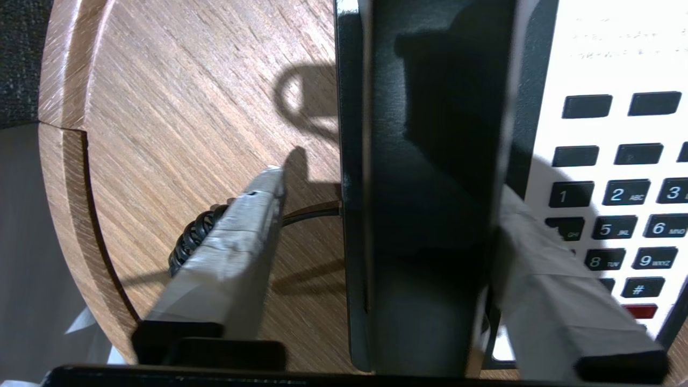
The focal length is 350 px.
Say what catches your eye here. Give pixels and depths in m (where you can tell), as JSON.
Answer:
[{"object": "keypad", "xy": [623, 209], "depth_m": 0.131}, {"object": "phone handset", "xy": [429, 204]}]

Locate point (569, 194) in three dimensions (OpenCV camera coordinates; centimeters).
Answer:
(7.5, -0.1, 11.6)

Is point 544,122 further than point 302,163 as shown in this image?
No

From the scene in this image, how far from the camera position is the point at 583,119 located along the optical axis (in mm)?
118

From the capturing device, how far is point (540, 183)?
0.112 m

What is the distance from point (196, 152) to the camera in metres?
0.182

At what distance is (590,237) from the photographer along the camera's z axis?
0.128 m

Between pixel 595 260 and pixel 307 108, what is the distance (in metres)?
0.137

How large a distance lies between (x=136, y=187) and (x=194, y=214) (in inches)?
1.34

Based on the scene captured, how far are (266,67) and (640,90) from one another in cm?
14.5

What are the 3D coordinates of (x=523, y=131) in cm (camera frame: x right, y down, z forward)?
(6.1, -2.2, 12.0)

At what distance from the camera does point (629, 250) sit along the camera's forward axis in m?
0.139

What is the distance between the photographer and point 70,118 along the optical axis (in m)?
0.174

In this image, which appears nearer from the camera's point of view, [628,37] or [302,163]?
[628,37]

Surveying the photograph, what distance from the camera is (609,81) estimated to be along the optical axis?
0.375 feet

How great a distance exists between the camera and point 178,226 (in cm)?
19.7

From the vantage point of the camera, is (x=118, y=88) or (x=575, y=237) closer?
(x=575, y=237)
